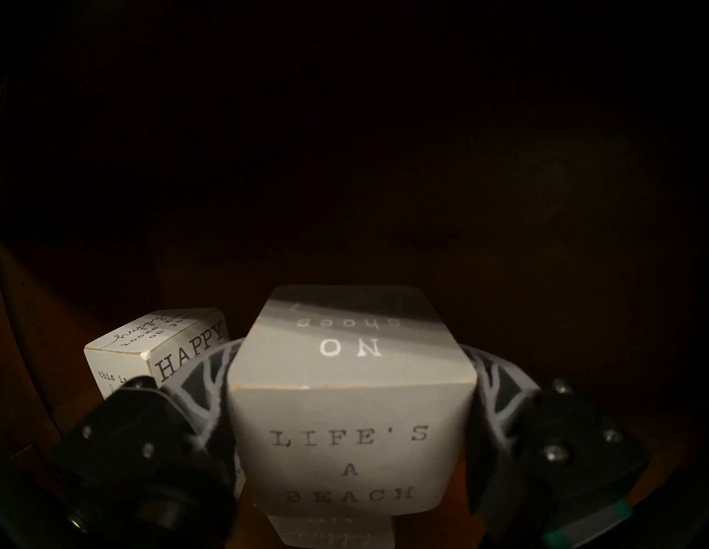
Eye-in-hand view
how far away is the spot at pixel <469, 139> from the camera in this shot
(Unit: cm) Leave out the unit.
23.9
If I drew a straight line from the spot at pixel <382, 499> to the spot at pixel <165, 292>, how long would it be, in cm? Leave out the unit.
55.7
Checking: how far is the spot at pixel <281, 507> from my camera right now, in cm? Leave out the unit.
8.8
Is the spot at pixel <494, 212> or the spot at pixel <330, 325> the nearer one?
spot at pixel <330, 325>
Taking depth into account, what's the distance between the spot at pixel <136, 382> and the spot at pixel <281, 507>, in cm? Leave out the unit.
7.1
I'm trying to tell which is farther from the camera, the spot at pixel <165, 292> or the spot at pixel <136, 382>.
spot at pixel <165, 292>
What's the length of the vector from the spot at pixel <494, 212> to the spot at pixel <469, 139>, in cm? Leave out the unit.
7.3
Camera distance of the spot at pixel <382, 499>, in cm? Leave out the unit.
8.8
